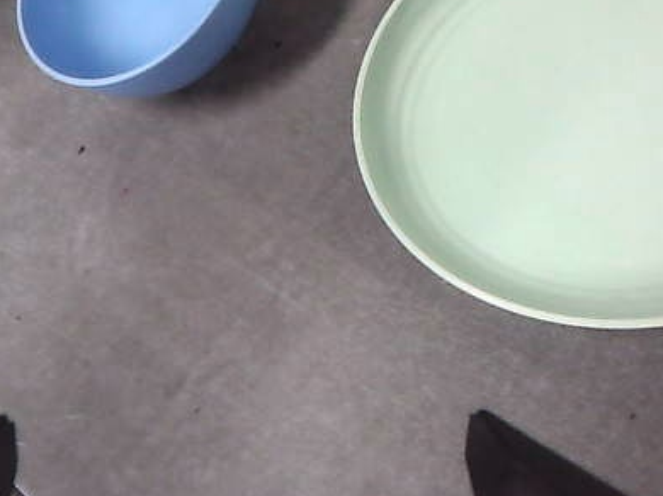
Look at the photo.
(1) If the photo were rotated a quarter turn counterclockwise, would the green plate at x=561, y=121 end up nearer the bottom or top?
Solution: top
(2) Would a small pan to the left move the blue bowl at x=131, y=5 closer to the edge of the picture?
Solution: no
